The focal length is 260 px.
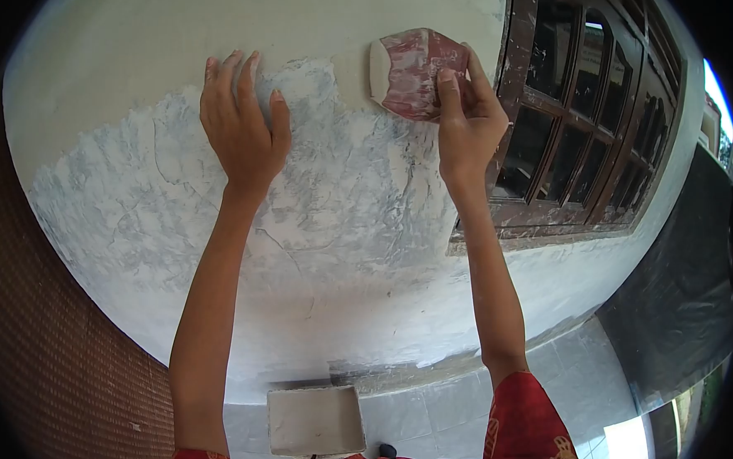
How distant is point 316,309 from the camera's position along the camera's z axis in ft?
1.687

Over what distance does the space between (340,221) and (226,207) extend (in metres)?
0.165

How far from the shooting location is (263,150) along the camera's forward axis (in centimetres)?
24.0

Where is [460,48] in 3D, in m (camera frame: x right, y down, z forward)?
(0.091, -0.174, 0.186)

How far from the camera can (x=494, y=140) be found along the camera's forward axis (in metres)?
0.207

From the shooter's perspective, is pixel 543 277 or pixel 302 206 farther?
pixel 543 277

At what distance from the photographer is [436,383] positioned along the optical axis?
4.320 ft

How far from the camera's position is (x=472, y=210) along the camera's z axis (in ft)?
0.775

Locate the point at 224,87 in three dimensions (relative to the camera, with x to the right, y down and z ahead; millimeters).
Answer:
(-128, -132, 180)

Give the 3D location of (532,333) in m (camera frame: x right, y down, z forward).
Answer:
(0.893, 0.538, 1.061)

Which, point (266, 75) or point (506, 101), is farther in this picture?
point (506, 101)

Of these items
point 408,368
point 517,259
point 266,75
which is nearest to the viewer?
point 266,75

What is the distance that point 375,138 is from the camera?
29.7 centimetres

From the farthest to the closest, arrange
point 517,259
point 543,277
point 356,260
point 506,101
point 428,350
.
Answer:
point 428,350 > point 543,277 > point 517,259 > point 356,260 > point 506,101

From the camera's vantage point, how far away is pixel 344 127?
280mm

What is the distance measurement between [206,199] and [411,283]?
0.402 metres

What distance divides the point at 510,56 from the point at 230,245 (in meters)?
0.449

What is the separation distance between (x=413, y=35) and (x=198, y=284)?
0.328m

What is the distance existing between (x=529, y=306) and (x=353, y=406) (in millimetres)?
780

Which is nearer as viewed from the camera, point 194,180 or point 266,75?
point 266,75

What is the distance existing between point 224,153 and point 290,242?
0.178m

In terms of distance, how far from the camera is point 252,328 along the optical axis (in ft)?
1.775

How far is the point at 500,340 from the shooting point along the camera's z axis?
0.262 m
